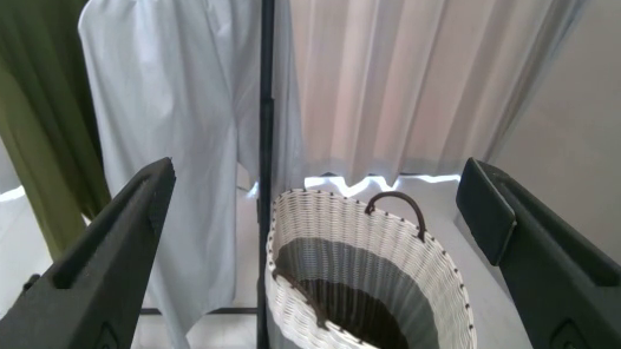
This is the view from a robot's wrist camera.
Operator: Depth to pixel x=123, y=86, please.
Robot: Roughly 495 mm
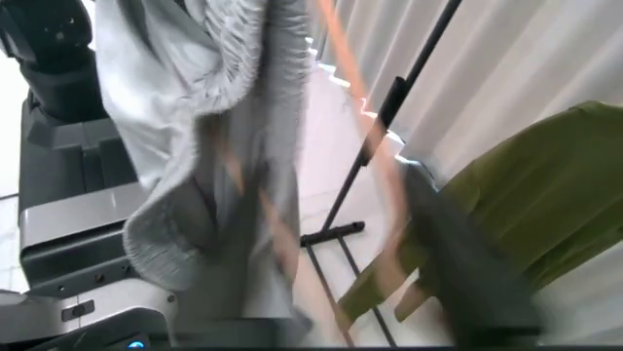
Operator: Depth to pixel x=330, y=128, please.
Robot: Roughly 1761 mm
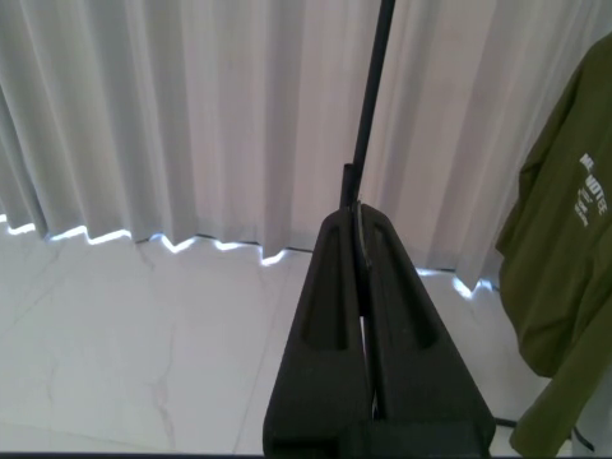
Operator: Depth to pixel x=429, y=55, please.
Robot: Roughly 1290 mm
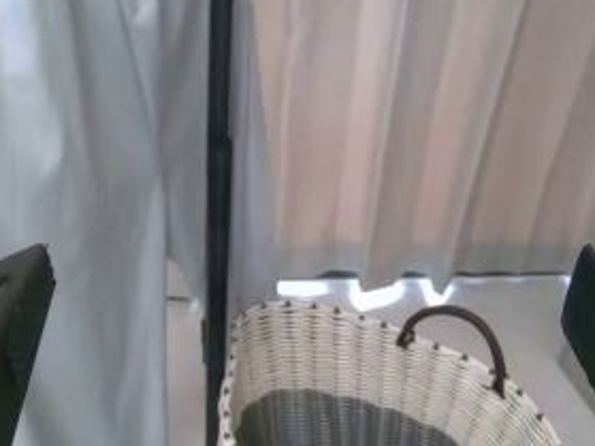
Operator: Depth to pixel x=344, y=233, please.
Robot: Roughly 1700 mm
